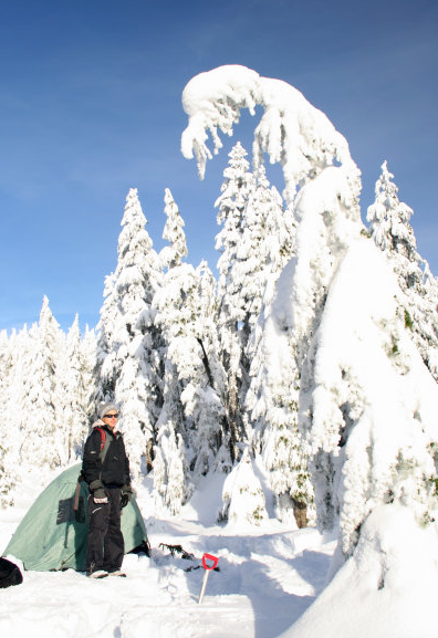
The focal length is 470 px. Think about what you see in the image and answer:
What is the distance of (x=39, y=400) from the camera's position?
136ft

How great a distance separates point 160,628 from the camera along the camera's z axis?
4.35 metres

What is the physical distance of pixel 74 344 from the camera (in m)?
47.3

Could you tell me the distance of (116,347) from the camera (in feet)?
89.3

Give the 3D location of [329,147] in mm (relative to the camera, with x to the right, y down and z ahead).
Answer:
(1231, -1917, 5322)

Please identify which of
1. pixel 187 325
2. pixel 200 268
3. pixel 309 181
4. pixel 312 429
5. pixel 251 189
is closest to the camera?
pixel 312 429

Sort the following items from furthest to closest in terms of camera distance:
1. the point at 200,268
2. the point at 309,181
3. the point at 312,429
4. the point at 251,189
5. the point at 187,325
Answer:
the point at 200,268, the point at 251,189, the point at 187,325, the point at 309,181, the point at 312,429

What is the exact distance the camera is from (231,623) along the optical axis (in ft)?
15.0

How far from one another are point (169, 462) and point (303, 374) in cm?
1761

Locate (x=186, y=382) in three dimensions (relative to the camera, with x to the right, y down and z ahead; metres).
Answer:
(-1.55, 2.99, 22.49)

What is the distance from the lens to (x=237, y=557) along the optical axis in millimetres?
8043

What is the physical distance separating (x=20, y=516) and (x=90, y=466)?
13.9m

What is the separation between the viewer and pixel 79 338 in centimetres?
4808

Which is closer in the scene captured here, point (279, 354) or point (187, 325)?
point (279, 354)

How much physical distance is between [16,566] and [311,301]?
15.6 ft

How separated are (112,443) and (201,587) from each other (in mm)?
2417

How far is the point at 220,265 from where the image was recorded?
27.5m

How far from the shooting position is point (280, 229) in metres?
20.1

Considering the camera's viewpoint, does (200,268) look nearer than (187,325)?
No

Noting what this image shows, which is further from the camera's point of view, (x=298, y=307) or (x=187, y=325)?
(x=187, y=325)

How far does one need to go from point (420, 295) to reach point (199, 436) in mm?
13314

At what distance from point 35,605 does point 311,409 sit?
3.49 m

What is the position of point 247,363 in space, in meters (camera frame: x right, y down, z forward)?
(1.63, 2.55, 27.33)
